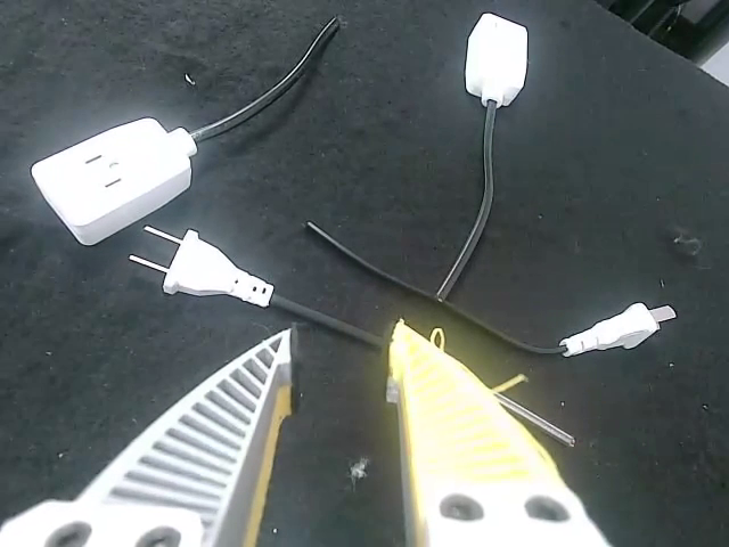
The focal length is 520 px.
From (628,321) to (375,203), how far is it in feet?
0.407

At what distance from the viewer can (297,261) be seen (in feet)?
0.716

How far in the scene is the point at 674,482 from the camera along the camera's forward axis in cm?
22.0

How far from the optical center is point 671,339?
25.5 cm

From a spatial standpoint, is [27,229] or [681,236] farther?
[681,236]

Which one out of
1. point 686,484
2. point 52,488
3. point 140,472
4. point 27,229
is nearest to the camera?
point 140,472

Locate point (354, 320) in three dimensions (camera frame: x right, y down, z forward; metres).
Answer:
(0.002, 0.023, 0.213)

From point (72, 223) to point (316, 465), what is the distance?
0.122 m

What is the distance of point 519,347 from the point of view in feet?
0.749

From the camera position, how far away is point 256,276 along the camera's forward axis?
21.0 cm

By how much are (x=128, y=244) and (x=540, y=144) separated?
22.2 centimetres

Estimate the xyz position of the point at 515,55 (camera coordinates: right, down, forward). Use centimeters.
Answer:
(9.2, -11.7, 29.1)

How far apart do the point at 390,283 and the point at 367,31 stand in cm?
15.6

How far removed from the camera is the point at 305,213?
230mm

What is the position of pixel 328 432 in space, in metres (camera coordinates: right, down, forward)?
(-0.008, 0.061, 0.190)

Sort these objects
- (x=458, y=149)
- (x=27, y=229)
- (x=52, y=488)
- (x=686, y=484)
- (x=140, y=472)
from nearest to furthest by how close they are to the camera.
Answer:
(x=140, y=472) → (x=52, y=488) → (x=27, y=229) → (x=686, y=484) → (x=458, y=149)

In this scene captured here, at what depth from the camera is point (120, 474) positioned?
80 millimetres

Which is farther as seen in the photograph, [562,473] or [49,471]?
[562,473]

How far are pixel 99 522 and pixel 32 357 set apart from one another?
0.432 ft

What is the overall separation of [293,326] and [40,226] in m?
0.103

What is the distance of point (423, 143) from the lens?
268 millimetres

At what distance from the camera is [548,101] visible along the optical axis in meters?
0.312

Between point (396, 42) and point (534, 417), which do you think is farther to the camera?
point (396, 42)
